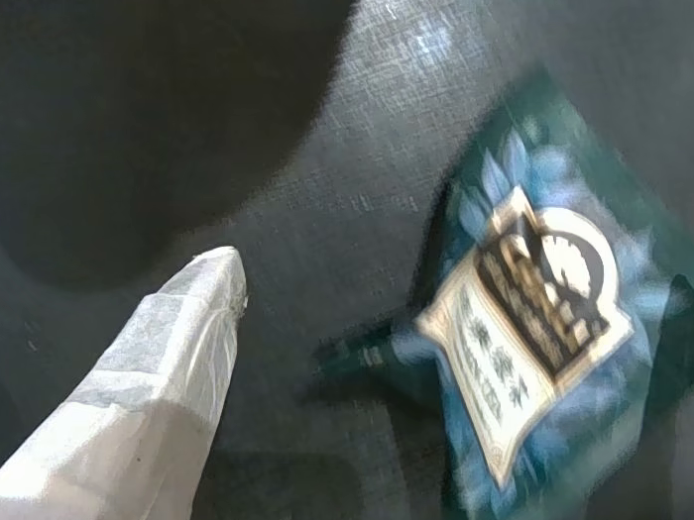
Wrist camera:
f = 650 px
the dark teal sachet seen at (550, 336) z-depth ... 12.9 centimeters
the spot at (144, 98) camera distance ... 14.4 centimeters
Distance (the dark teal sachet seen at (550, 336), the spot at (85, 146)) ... 10.5 centimeters
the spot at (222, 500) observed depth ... 14.2 centimeters
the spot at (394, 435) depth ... 14.4 centimeters
